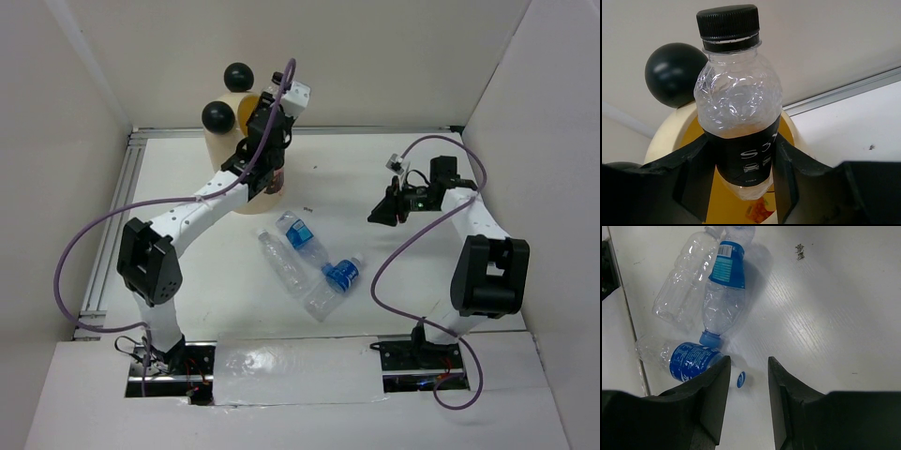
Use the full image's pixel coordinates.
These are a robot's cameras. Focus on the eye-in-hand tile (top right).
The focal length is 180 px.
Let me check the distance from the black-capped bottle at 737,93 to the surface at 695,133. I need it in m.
0.112 m

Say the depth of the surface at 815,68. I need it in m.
0.470 m

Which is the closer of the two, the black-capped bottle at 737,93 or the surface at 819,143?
the black-capped bottle at 737,93

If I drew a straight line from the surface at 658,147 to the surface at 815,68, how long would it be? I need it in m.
0.415 m

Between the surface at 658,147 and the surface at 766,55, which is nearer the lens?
the surface at 658,147

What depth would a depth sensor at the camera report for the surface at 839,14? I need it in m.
0.359 m

